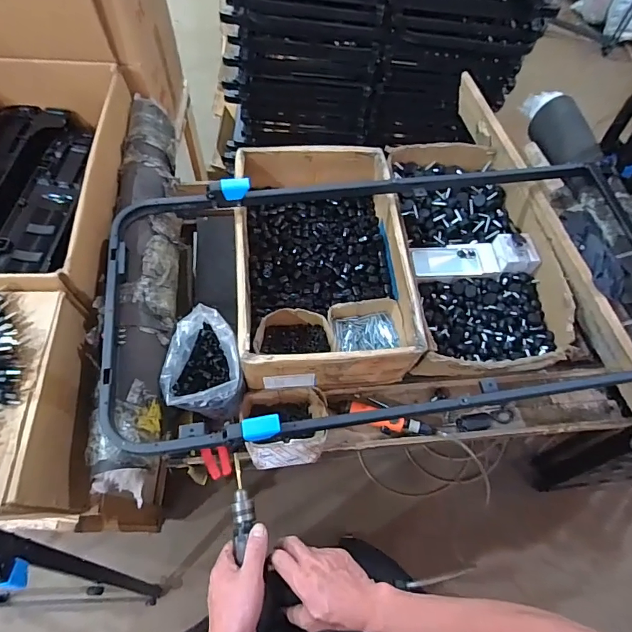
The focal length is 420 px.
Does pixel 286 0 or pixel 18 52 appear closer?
pixel 18 52

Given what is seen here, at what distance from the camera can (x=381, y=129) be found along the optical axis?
207.3cm

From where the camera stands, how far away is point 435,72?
1873mm

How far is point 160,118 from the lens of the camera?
40.46 inches

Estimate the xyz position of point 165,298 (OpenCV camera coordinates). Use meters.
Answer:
(-0.291, -0.034, 0.820)

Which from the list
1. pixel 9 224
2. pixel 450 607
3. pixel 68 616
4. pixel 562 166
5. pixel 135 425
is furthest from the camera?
pixel 68 616

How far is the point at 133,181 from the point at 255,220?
0.279 meters

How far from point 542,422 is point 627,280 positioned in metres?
0.353

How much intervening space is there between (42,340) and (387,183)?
726 millimetres

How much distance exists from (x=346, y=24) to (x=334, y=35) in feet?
0.179

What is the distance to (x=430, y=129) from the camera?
2.053 meters

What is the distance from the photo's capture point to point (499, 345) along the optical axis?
0.944 metres

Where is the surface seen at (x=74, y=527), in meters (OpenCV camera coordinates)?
(-0.464, 0.405, 0.815)

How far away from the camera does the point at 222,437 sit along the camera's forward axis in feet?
2.093

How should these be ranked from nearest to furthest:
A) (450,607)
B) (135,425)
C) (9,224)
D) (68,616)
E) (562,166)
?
(450,607)
(135,425)
(9,224)
(562,166)
(68,616)

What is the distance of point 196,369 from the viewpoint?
81.9 cm

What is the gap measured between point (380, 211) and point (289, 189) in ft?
0.767

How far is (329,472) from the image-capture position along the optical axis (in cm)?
149.7

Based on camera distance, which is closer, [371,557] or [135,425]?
[135,425]

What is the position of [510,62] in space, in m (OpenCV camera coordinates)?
(0.725, -0.945, 1.582)

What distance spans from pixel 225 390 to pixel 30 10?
892 millimetres

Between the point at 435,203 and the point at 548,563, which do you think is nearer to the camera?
the point at 435,203

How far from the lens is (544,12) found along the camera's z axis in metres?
1.350
